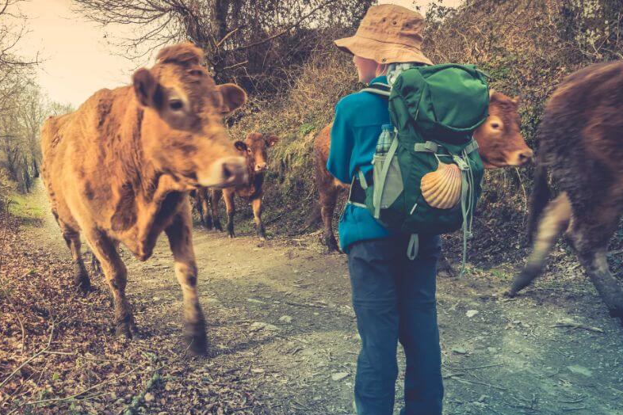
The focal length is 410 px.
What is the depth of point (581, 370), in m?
3.363
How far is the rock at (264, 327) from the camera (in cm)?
452.3
